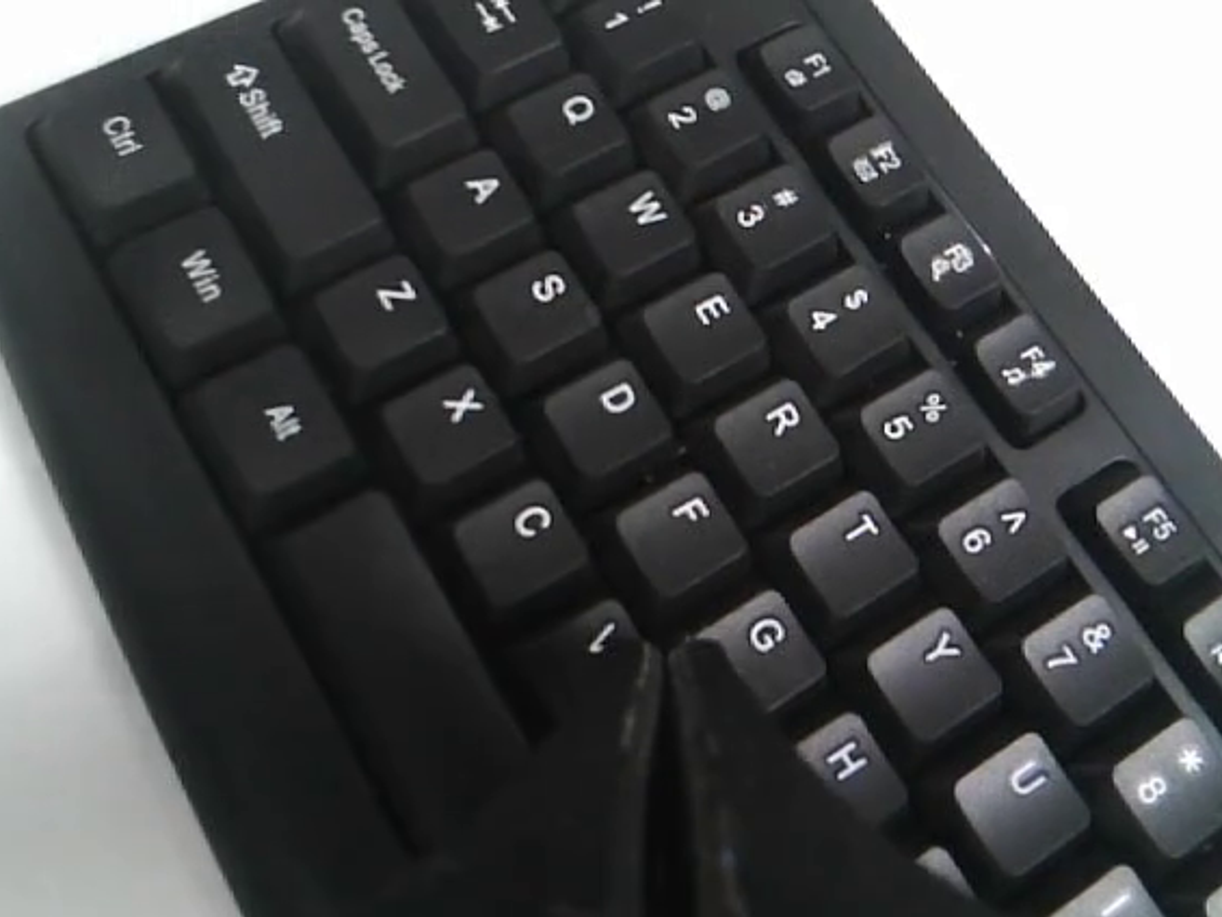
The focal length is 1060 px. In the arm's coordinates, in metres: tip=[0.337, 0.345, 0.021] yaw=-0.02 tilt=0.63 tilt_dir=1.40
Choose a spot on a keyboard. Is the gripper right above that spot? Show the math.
Keyboard: pixel (470, 351)
Going straight down, the gripper lands at: (644, 773)
Offset right in the image ≈ -0.026 m
Offset up in the image ≈ 0.057 m
Image right, in the arm's axes = (cos(yaw), sin(yaw)) = (cos(-0.02), sin(-0.02)) = (1.000, -0.020)
Image up, in the arm's axes = (-sin(yaw), cos(yaw)) = (0.020, 1.000)
Move = offset right × image right + offset up × image up = -0.026 × (1.000, -0.020) + 0.057 × (0.020, 1.000) = (-0.025, 0.058) m
Goal = tip + move = (0.337, 0.345) + (-0.025, 0.058) = (0.312, 0.403) m
Distance to move = √((-0.025)² + 0.058²) = 0.063 m
Lined up (within 0.02 m)? 0.063 ≥ 0.02, so no
